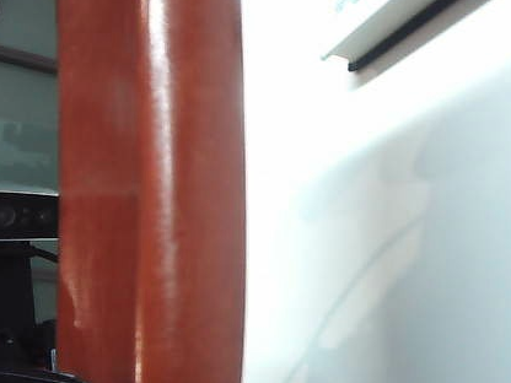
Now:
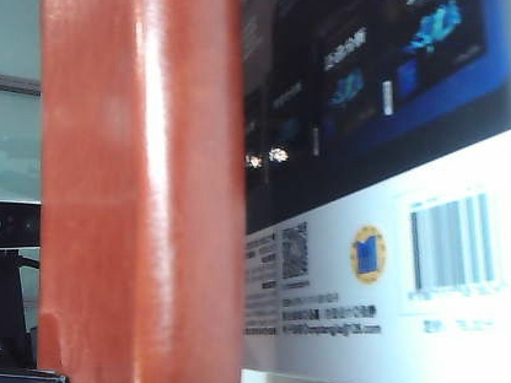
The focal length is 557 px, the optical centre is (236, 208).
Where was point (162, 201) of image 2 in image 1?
moved
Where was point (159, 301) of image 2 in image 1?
moved
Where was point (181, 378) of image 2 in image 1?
moved
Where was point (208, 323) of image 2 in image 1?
moved
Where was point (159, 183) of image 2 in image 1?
moved
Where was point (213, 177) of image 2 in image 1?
moved
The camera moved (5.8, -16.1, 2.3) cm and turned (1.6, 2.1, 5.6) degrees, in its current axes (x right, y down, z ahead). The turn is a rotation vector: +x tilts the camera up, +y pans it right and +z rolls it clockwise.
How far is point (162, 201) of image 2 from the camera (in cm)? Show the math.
Same point in image 1: it moved, so can't triangulate
Estimated depth: about 8.4 cm
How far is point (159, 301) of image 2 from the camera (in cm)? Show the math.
Same point in image 1: it moved, so can't triangulate
Estimated depth: about 8.3 cm
